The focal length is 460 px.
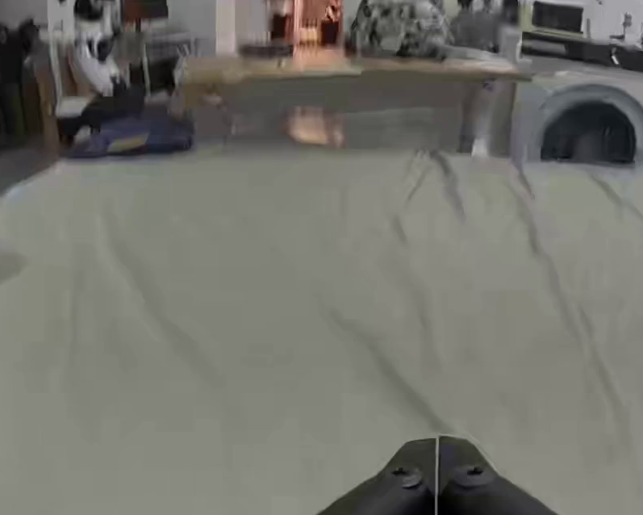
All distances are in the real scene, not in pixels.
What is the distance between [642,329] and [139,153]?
3.010ft

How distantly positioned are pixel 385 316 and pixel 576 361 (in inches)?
7.20

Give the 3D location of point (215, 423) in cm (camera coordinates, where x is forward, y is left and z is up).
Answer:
(32.8, 8.2, -12.2)

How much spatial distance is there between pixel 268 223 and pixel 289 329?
22.9 centimetres

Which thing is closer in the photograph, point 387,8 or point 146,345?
point 146,345

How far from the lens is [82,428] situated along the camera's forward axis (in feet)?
1.044

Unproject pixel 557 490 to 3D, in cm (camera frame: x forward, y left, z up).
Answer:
(25.4, -14.9, -16.0)

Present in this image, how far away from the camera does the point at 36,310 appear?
1.457ft

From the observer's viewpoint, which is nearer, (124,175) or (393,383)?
(393,383)

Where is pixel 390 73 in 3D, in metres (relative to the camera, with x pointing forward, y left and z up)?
(0.974, -0.142, 0.416)

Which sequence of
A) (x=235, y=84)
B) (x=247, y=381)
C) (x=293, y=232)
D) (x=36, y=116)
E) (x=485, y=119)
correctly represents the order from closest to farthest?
(x=247, y=381) → (x=293, y=232) → (x=235, y=84) → (x=485, y=119) → (x=36, y=116)

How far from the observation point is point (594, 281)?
0.459 m

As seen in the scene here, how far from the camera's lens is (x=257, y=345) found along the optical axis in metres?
0.402

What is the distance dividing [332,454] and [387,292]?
0.202 m

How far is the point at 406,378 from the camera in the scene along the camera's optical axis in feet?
1.182

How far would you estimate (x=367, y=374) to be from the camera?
366 millimetres

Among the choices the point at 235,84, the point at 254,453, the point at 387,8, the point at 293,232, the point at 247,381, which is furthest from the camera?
the point at 387,8

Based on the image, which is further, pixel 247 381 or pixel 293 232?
pixel 293 232

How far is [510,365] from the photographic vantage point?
362 mm

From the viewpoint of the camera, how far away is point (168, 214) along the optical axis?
64.5 centimetres

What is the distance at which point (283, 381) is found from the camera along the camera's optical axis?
0.363 metres

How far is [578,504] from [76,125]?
3903mm

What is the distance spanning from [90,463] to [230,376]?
0.436 ft
